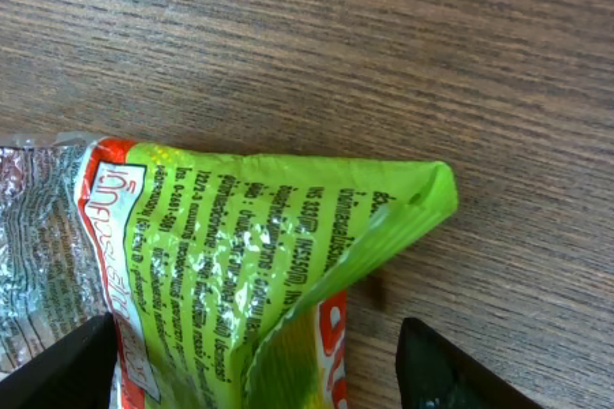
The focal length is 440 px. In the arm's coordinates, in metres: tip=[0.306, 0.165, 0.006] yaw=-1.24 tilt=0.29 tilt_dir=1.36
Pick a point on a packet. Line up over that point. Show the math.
Packet: pixel (44, 231)
Where the gripper would land: (255, 338)
Offset right in the image ≈ -0.046 m
Offset up in the image ≈ 0.021 m
Image right, in the arm's axes = (cos(yaw), sin(yaw)) = (cos(-1.24), sin(-1.24)) = (0.325, -0.946)
Image up, in the arm's axes = (-sin(yaw), cos(yaw)) = (0.946, 0.325)
Move = offset right × image right + offset up × image up = -0.046 × (0.325, -0.946) + 0.021 × (0.946, 0.325) = (0.005, 0.050) m
New position = tip + move = (0.306, 0.165) + (0.005, 0.050) = (0.311, 0.215) m
Distance to move = √(0.005² + 0.050²) = 0.050 m
Lined up before moving (within 0.02 m)? 0.050 ≥ 0.02, so no
